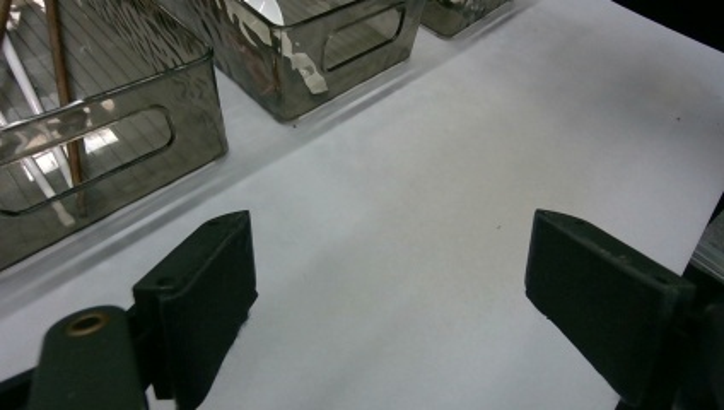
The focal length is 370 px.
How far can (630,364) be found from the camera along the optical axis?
0.07 m

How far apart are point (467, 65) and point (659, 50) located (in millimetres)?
258

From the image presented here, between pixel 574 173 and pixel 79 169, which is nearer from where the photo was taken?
pixel 79 169

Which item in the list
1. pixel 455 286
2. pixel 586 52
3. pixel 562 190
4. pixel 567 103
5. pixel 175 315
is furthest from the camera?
pixel 586 52

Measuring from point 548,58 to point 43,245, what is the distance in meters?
0.44

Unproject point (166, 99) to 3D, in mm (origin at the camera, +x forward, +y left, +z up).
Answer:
(188, 99, 54)

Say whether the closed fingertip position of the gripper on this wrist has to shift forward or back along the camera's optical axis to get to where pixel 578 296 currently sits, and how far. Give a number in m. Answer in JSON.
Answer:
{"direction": "back", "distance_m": 0.033}

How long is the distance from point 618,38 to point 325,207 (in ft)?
1.37

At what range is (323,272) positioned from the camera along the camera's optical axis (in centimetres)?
21.4

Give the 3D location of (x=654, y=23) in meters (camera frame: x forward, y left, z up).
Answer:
(0.458, -0.365, 0.227)

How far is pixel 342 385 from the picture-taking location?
18.3cm

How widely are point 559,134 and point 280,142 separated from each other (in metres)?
0.23

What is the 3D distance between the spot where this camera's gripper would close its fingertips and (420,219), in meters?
0.13

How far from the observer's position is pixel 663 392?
0.07 m

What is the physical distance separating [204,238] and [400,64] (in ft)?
0.97

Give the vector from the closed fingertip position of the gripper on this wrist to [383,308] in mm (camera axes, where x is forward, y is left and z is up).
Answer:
(94, -2, -50)

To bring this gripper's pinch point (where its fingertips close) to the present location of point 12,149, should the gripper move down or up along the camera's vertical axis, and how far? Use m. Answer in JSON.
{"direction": "up", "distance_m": 0.031}

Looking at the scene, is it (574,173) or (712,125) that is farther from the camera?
(712,125)

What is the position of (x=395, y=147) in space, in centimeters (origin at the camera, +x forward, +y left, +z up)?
(27.7, -2.5, 4.3)

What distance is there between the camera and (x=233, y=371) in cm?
17.9

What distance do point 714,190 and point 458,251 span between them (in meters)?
0.24

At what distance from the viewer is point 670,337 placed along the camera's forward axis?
0.06m

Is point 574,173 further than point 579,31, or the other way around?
point 579,31

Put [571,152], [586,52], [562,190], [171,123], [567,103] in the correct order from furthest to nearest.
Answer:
1. [586,52]
2. [567,103]
3. [571,152]
4. [562,190]
5. [171,123]

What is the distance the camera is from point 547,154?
0.30 m

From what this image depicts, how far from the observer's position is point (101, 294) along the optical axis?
0.623 feet

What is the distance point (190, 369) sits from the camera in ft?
0.22
